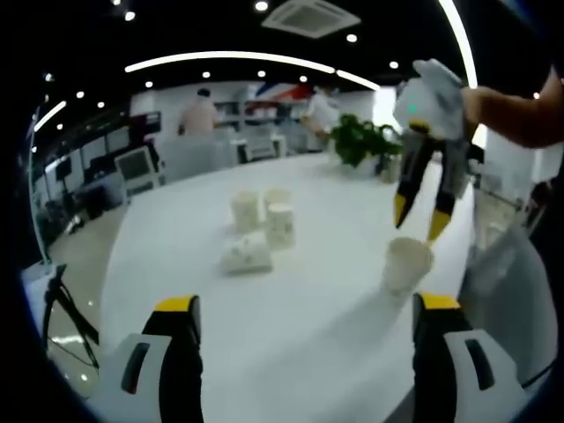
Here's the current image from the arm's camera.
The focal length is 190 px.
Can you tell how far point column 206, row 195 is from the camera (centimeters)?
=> 67.3 centimeters
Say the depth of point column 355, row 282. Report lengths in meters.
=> 0.301 meters
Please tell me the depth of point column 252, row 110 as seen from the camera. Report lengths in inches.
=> 182.9 inches
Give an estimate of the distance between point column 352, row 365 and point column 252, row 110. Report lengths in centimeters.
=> 570.5 centimeters
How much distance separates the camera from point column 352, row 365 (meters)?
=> 0.172 meters
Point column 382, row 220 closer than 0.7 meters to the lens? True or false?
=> true
